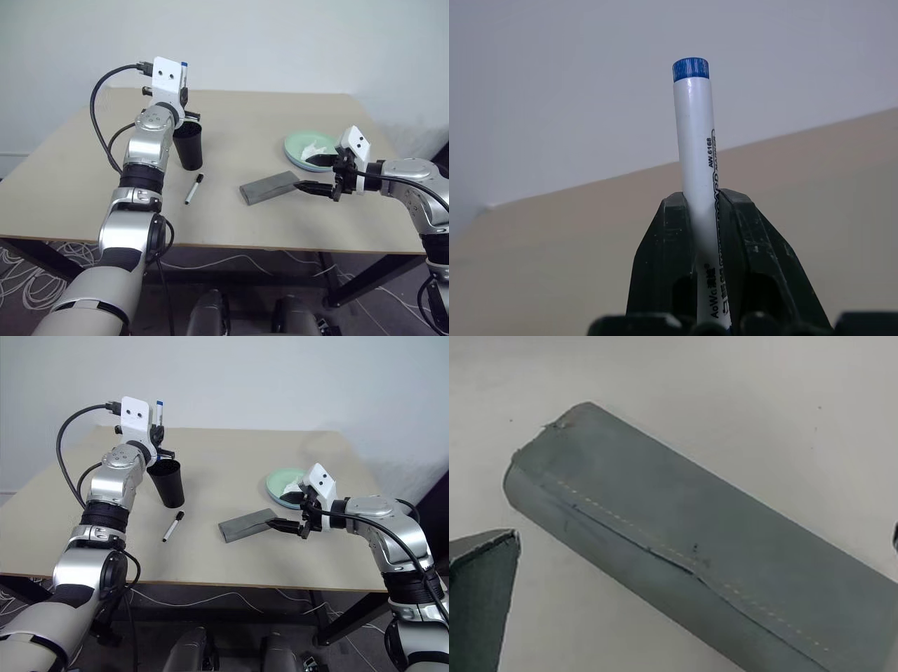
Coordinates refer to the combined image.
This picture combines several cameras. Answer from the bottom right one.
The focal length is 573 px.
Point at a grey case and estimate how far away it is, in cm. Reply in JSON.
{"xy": [705, 559], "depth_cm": 21.7}
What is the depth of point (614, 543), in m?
0.22
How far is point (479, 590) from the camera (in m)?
0.08
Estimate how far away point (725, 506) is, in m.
0.22
